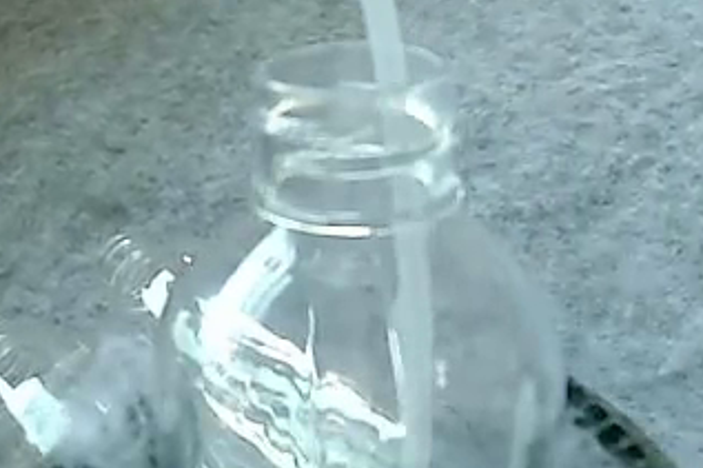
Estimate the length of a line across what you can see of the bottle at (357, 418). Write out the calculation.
Physical size ~ 4.5 cm
Opposite edges: (166, 427), (560, 409)
Size in the image = sqrt((560 - 166)**2 + (427 - 409)**2) = 394 px
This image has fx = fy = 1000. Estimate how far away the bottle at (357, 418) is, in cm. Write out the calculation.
Depth = focal length * physical size / size in the image = 1000 * 4.5 / 394 = 11.4 cm
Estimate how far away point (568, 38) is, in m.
0.331
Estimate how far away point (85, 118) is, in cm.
36.5
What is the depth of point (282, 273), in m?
0.109
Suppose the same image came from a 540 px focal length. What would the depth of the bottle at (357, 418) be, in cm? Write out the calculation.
Depth = focal length * physical size / size in the image = 540 * 4.5 / 394 = 6.2 cm
